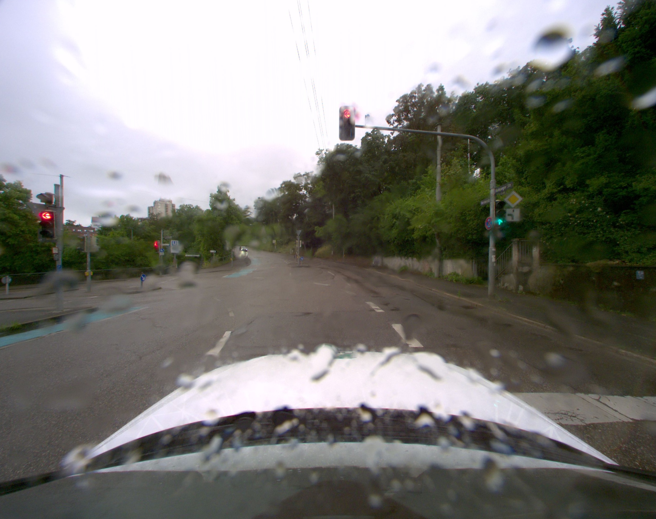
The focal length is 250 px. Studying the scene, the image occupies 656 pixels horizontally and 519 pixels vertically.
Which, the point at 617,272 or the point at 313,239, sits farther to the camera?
the point at 313,239

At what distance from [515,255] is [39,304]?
19946 mm

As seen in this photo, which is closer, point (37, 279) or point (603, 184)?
point (603, 184)

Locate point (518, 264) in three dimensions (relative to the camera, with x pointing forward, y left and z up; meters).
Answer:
(9.31, -7.06, -0.24)

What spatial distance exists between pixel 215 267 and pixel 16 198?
16904 mm

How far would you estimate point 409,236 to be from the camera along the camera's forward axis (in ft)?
62.1

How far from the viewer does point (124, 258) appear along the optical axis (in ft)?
77.3

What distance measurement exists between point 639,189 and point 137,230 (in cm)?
8663

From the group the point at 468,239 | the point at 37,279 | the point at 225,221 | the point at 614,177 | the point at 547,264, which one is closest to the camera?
the point at 614,177

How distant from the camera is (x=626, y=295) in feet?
19.5

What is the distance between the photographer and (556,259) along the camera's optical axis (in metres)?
7.94

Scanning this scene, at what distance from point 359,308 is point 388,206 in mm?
17004

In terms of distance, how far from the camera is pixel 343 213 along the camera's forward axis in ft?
111

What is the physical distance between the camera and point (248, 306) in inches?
313

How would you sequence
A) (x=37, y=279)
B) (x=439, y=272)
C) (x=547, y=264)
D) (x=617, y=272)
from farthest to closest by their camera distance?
(x=37, y=279) > (x=439, y=272) > (x=547, y=264) > (x=617, y=272)

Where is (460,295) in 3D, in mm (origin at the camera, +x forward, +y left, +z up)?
(8902, -4634, -1355)

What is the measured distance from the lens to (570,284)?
7.36 m

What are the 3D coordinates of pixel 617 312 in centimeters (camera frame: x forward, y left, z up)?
(599, -695, -132)

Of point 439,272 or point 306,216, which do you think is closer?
point 439,272

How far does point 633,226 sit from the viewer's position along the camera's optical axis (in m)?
6.19

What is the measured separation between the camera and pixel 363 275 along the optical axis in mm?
18253

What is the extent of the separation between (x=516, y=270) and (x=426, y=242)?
7.63 metres

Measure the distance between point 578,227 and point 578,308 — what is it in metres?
2.36
